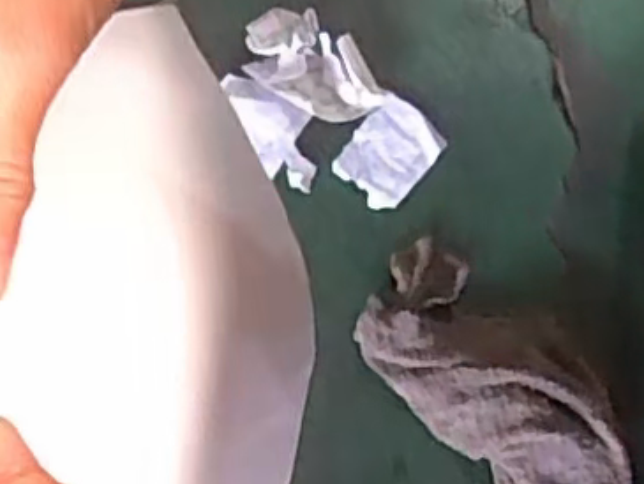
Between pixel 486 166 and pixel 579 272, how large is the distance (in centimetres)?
9.5

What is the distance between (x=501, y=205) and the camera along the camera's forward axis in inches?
26.71

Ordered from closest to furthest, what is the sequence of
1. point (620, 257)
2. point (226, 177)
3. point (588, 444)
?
point (226, 177) → point (588, 444) → point (620, 257)

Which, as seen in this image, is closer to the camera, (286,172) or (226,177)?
(226,177)

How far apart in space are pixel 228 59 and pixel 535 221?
0.767 feet

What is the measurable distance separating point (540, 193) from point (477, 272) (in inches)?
2.92

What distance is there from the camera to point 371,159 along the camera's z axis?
681 millimetres

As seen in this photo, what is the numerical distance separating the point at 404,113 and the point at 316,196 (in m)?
0.084

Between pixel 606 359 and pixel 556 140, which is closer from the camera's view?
pixel 606 359

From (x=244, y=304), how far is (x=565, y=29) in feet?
1.416

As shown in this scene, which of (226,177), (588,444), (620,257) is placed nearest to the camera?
(226,177)

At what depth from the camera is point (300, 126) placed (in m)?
0.688

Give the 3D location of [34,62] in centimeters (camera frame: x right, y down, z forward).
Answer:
(-5.8, -3.6, 21.1)

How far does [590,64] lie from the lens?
0.724 meters

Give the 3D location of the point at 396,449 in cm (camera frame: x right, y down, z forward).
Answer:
(4.5, 12.5, 61.4)

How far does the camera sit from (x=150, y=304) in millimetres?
354

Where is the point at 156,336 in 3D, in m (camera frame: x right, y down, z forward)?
(-0.057, 0.032, 0.355)

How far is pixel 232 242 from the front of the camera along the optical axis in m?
0.373

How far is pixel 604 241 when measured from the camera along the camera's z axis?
66.5 cm

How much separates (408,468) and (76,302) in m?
0.318

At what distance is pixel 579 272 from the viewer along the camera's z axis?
658 mm

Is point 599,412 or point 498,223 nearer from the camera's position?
point 599,412

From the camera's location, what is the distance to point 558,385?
60.2 centimetres
